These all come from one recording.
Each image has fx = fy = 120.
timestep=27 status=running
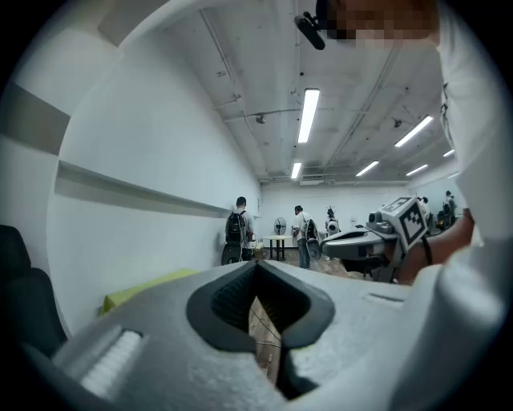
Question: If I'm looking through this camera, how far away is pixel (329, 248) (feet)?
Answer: About 0.5 feet

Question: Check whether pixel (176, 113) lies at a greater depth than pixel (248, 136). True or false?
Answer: False

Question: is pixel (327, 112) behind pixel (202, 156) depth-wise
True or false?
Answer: True

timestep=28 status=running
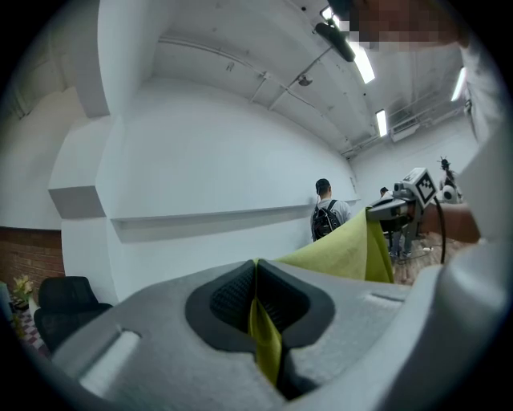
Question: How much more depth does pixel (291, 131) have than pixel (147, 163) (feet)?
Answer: About 3.8 feet

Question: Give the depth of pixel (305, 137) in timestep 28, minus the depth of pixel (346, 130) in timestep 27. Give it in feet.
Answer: -1.3 feet

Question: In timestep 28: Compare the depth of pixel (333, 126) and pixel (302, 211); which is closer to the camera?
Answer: Pixel (302, 211)

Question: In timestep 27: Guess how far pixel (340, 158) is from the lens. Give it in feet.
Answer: About 12.8 feet

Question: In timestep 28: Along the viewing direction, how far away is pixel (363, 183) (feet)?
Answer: About 11.3 feet

